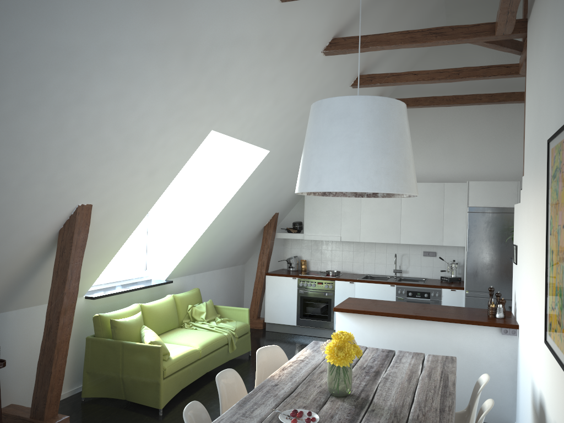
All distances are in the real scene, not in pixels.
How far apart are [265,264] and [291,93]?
3.41 meters

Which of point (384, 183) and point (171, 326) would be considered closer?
point (384, 183)

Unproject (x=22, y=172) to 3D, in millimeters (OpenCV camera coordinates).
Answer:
(-1646, -247, 3102)

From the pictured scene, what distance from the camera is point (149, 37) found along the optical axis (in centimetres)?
308

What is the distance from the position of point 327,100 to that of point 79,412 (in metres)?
3.64

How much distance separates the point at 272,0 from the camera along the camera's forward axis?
12.3 feet

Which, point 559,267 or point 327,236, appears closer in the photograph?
point 559,267

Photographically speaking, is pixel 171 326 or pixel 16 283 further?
pixel 171 326

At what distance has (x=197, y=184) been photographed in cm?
613

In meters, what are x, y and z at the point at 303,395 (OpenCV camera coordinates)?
(0.13, 1.07, 2.84)

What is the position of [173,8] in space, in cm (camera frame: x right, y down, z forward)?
(-68, -127, 305)

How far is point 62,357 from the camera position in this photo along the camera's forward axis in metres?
3.91

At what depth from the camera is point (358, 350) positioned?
2.81 meters

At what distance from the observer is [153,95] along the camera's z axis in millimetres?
3510

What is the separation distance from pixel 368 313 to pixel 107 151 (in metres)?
2.82

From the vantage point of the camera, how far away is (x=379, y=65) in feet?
21.3

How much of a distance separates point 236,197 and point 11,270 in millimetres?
2829

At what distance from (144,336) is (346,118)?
10.5 feet

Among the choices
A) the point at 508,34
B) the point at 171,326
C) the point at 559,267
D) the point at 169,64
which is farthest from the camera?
the point at 171,326

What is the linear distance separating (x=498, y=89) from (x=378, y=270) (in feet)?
10.7

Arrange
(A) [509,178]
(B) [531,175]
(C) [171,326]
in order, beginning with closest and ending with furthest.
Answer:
1. (B) [531,175]
2. (C) [171,326]
3. (A) [509,178]

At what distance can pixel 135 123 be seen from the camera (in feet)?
11.7

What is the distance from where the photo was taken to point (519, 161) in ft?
23.3
